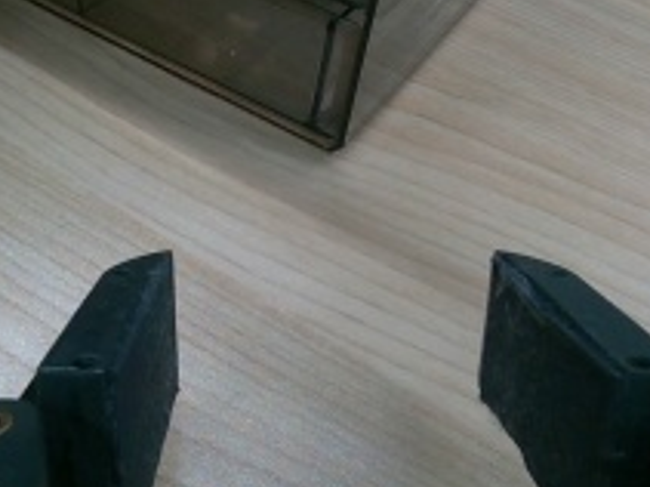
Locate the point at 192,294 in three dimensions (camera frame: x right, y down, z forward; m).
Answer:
(-0.026, 0.010, 0.131)

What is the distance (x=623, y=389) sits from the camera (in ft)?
0.22

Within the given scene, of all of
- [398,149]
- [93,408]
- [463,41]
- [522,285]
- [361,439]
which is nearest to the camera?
[93,408]

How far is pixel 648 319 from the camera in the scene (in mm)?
145

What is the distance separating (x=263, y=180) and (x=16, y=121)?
0.198 feet

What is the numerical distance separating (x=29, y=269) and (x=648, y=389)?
110 millimetres

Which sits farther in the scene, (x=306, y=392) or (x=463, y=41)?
(x=463, y=41)

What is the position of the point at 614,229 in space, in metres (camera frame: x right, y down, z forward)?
(0.067, -0.003, 0.161)

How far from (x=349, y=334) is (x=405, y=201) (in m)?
0.04

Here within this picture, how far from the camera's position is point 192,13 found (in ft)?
0.51

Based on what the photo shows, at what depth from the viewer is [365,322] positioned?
0.438 ft

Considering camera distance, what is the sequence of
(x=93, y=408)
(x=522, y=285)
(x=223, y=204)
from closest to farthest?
(x=93, y=408)
(x=522, y=285)
(x=223, y=204)

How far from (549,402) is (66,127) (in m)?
0.12

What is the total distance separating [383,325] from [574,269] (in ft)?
0.16

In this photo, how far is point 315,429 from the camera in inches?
4.63

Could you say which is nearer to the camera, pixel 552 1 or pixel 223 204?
pixel 223 204

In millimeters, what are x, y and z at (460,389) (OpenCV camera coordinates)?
(25, 28, 127)

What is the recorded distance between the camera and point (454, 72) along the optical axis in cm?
19.1

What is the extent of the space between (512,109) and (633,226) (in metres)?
0.04

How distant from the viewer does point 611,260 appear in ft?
0.51

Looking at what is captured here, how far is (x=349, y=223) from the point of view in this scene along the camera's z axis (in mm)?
149

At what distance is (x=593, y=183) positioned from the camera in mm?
170

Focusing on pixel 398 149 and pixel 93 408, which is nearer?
pixel 93 408
